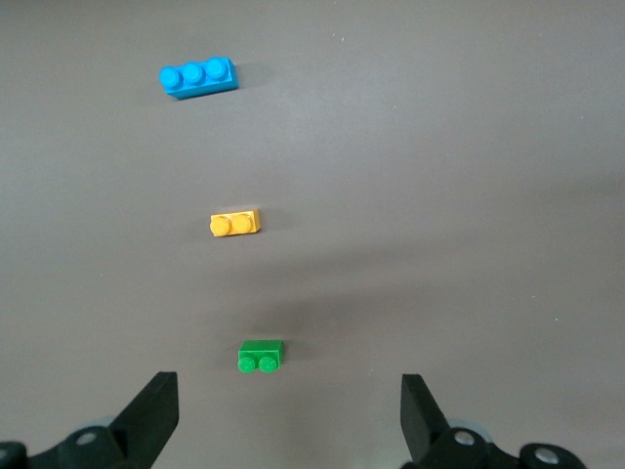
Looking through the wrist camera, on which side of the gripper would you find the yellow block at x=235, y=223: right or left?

Left.

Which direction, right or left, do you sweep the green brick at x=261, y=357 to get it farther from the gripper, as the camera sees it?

Left.

